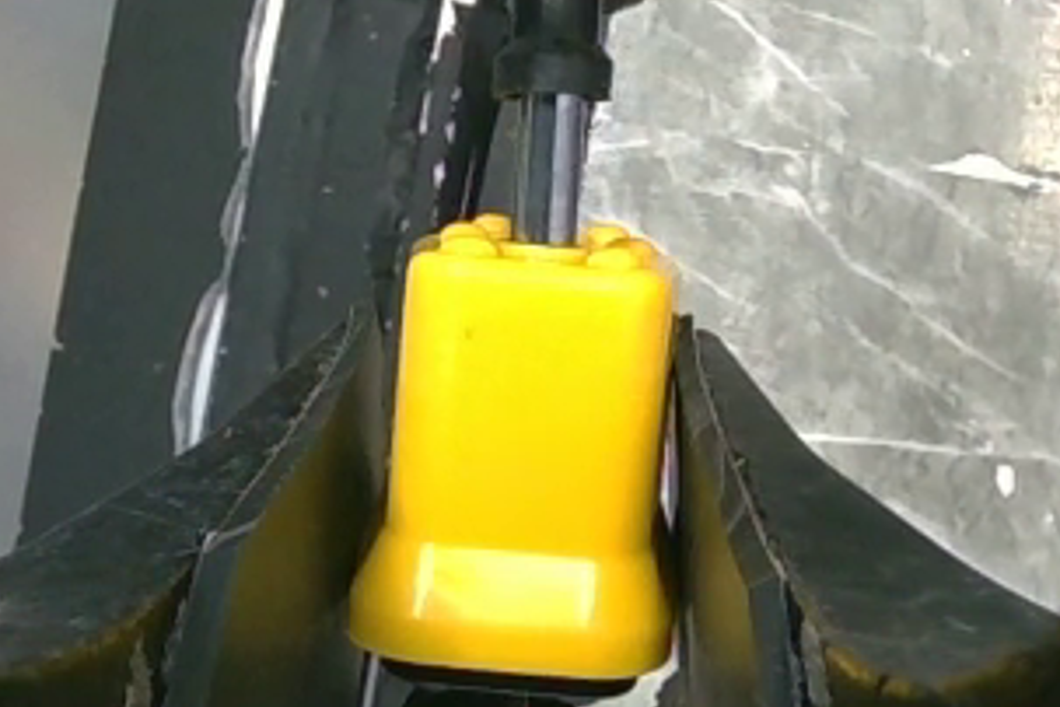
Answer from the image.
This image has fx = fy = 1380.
The yellow padlock: how long in centimeters? Maybe 3.5 centimeters.
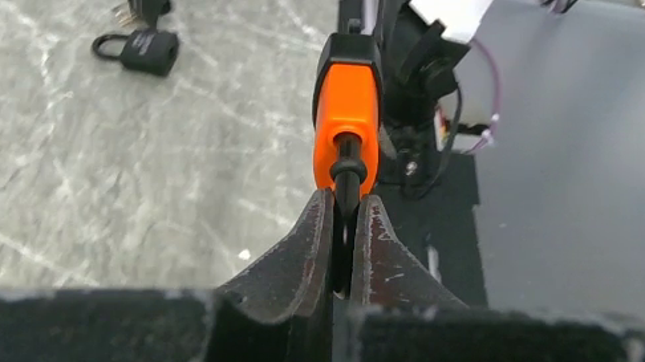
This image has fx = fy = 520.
The black padlock: how long in centimeters? Maybe 9.6 centimeters.
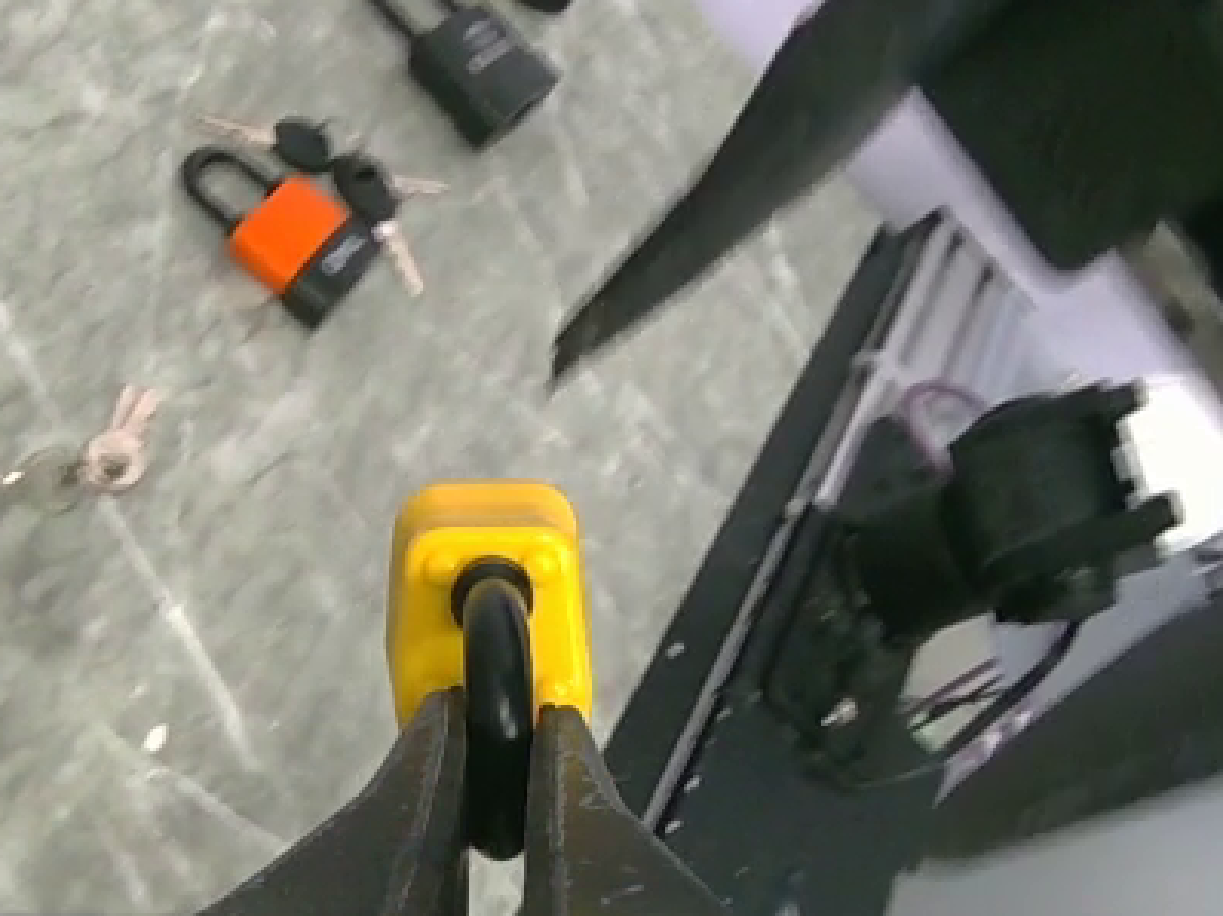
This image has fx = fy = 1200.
The orange padlock at (298, 240): how long in centimeters? Maybe 7.7 centimeters.
